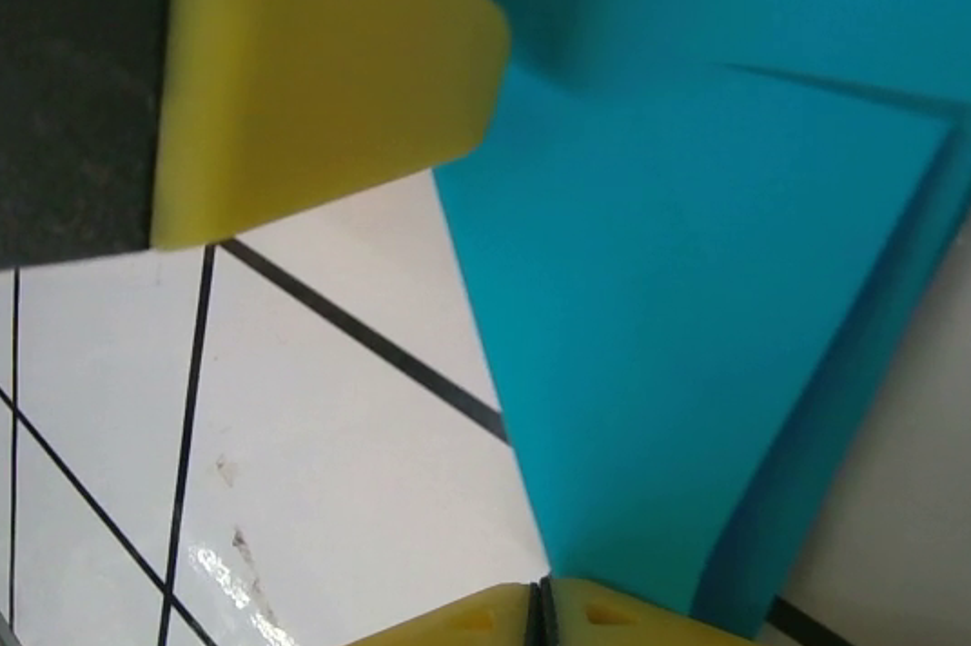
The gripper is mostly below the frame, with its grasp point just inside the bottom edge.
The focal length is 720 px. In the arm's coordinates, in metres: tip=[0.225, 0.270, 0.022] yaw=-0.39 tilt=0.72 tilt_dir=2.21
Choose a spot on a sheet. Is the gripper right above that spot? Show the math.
Sheet: at (708, 274)
Where the gripper would land: (594, 583)
Gap right in the picture ≈ 0.019 m
Gap up in the picture ≈ 0.044 m
Picture right, in the arm's axes = (cos(yaw), sin(yaw)) = (cos(-0.39), sin(-0.39)) = (0.925, -0.380)
Picture up, in the arm's axes = (-sin(yaw), cos(yaw)) = (0.380, 0.925)
Move = gap right × picture right + gap up × picture up = 0.019 × (0.925, -0.380) + 0.044 × (0.380, 0.925) = (0.034, 0.033) m
Target = tip + move = (0.225, 0.270) + (0.034, 0.033) = (0.259, 0.303) m
Length of the move = √(0.034² + 0.033²) = 0.047 m
Lined up (within 0.02 m)? 0.047 ≥ 0.02, so no
